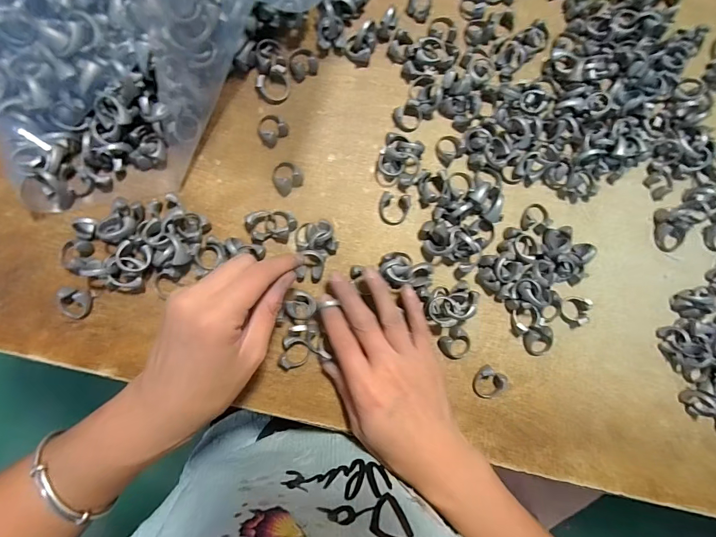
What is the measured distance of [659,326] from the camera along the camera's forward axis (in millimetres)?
333

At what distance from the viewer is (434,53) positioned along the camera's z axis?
323 mm

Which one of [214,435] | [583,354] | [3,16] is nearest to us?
[3,16]

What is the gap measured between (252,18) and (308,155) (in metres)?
0.105

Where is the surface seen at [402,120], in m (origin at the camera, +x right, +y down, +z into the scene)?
(0.037, -0.123, 0.317)

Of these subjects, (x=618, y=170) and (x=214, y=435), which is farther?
(x=214, y=435)

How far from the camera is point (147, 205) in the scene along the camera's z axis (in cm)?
29.1

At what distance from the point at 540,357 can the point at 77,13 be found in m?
0.427

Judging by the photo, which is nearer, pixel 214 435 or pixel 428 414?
pixel 428 414

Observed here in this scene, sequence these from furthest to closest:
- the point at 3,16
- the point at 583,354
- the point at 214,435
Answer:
the point at 214,435 → the point at 583,354 → the point at 3,16

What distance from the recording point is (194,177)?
11.85 inches

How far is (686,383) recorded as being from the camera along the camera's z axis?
33.1 centimetres

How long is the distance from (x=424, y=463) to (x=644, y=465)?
0.216 m

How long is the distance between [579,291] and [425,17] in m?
0.270

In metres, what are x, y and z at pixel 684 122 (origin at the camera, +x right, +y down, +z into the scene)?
(0.287, -0.128, 0.330)

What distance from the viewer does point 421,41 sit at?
311mm

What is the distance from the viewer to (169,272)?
28.5cm

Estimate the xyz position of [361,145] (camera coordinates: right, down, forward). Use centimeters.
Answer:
(0.3, -10.2, 31.6)

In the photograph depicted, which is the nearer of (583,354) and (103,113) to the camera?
(103,113)

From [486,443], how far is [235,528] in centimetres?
20.9

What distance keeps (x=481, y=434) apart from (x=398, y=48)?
326 millimetres

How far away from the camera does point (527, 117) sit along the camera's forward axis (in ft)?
1.020

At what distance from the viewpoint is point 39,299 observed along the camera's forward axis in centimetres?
28.3
